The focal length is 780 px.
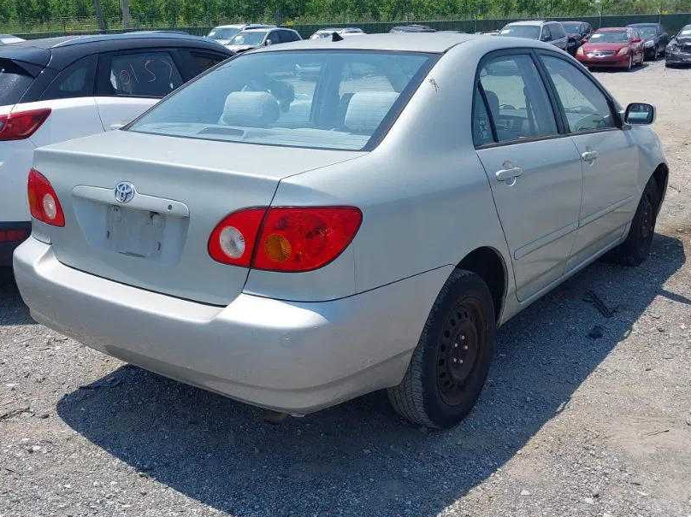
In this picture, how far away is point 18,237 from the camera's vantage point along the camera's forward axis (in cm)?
484

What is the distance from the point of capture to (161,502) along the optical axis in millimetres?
3005

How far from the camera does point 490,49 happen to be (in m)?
3.93

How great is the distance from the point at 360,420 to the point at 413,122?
140 centimetres

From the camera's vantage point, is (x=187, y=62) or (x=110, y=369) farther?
(x=187, y=62)

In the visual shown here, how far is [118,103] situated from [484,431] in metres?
3.50

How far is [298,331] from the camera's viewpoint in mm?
2652

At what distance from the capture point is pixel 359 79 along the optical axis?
12.0ft

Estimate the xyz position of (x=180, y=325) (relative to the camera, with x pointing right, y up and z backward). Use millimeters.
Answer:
(-602, -244, -2840)

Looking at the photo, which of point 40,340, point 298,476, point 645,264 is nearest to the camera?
point 298,476

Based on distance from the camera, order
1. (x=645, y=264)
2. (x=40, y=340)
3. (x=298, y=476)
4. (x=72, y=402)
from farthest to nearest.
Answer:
(x=645, y=264), (x=40, y=340), (x=72, y=402), (x=298, y=476)

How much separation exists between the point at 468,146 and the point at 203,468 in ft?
5.87

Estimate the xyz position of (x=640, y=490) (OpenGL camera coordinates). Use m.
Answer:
(1.16, -0.91, -3.12)

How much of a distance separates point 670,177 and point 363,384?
7.41 m

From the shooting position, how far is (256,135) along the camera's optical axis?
3.40 meters

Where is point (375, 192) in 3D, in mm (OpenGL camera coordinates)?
(108, 243, -2872)

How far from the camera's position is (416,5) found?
61.5 meters

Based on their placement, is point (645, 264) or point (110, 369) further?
point (645, 264)

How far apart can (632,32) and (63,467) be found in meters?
29.6

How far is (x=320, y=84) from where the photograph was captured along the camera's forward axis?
3795mm

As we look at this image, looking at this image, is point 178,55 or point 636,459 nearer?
point 636,459

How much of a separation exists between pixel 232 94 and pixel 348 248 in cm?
145

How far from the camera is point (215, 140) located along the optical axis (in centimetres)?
337
